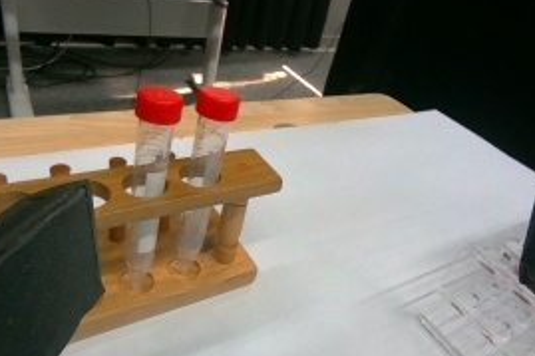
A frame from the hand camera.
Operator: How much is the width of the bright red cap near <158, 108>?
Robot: 2.0 cm.
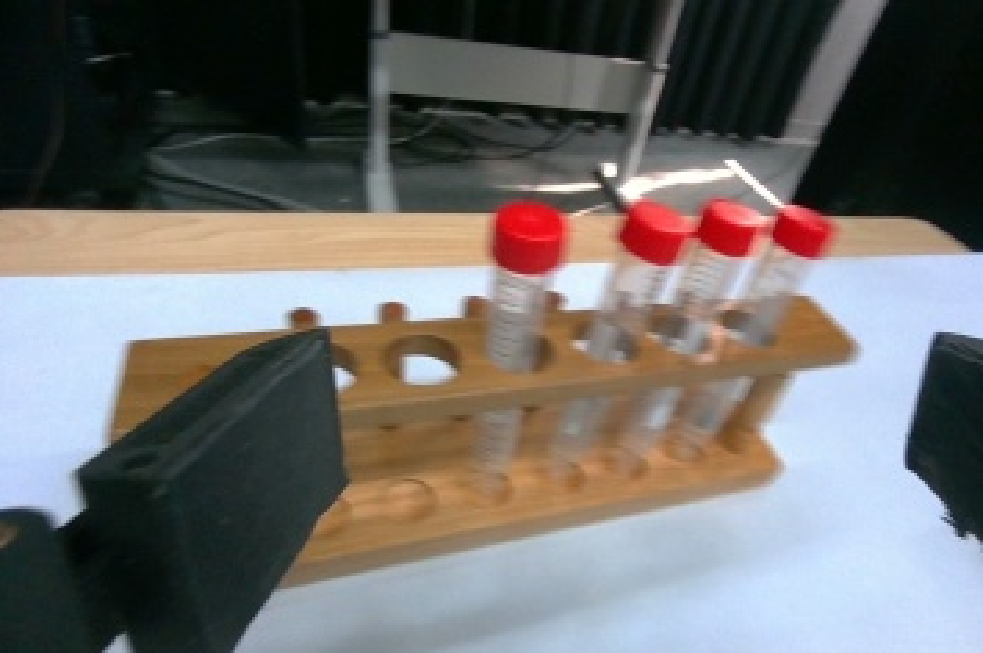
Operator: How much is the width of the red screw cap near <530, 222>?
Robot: 1.8 cm.
